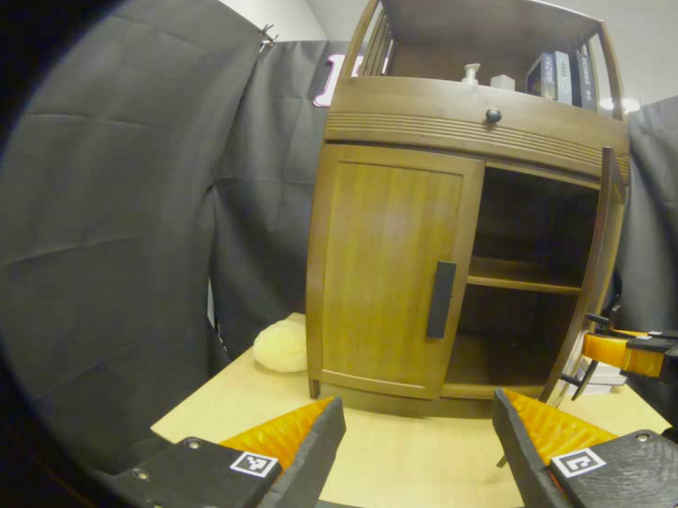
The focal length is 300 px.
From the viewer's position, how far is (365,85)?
379 millimetres

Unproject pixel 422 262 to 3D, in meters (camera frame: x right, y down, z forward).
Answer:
(0.118, 0.014, 0.403)

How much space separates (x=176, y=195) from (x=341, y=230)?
0.600 meters

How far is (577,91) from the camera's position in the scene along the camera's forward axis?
1.182 ft

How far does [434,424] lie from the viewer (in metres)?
0.458

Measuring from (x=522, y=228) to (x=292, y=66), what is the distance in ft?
3.180

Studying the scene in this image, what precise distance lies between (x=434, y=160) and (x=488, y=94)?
149 mm

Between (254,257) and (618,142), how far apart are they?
3.157ft

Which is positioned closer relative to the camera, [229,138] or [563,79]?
[563,79]

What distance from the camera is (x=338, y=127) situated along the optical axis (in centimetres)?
39.8

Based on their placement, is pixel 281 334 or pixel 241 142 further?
pixel 241 142

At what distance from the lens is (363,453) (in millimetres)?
395

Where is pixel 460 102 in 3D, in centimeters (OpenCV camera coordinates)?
(15.9, -25.2, 34.0)

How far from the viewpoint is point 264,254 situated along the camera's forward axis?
2.919ft

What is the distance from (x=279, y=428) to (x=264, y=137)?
92.9 centimetres

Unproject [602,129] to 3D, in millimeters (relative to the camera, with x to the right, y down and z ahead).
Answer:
(385, -228, 268)

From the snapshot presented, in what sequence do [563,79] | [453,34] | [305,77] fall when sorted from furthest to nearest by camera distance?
[305,77]
[453,34]
[563,79]

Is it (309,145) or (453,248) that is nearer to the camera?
(453,248)

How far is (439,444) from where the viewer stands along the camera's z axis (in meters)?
0.400

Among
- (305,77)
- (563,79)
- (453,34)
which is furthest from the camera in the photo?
(305,77)

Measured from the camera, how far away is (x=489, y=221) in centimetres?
63.5

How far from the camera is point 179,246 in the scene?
30.63 inches

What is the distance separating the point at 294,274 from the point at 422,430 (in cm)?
60.0
